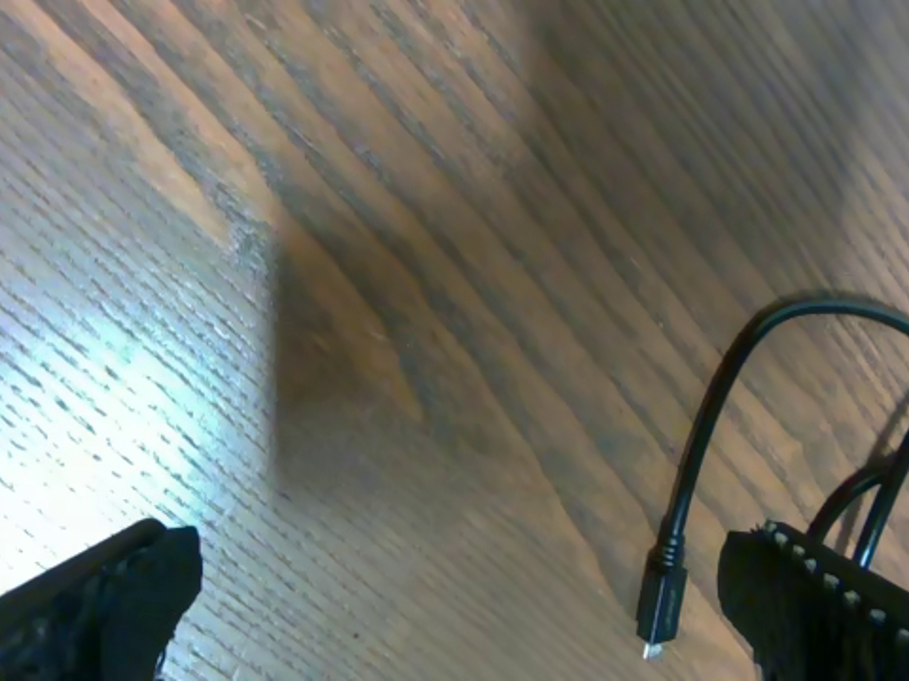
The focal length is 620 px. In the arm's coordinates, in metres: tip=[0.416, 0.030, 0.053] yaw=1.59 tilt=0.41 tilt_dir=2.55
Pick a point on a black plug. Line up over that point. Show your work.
Black plug: pixel (663, 583)
Where the gripper would land: (401, 444)
Gap right in the picture ≈ 0.074 m
Gap up in the picture ≈ -0.044 m
Picture right, in the arm's axes = (cos(yaw), sin(yaw)) = (cos(1.59), sin(1.59)) = (-0.019, 1.000)
Picture up, in the arm's axes = (-sin(yaw), cos(yaw)) = (-1.000, -0.019)
Move = gap right · picture right + gap up · picture up = 0.074 · (-0.019, 1.000) + (-0.044) · (-1.000, -0.019) = (0.043, 0.075) m
New position = tip + move = (0.416, 0.030) + (0.043, 0.075) = (0.459, 0.105) m
Length of the move = √(0.043² + 0.075²) = 0.086 m
Lined up to begin with (within 0.02 m)? 0.086 ≥ 0.02, so no
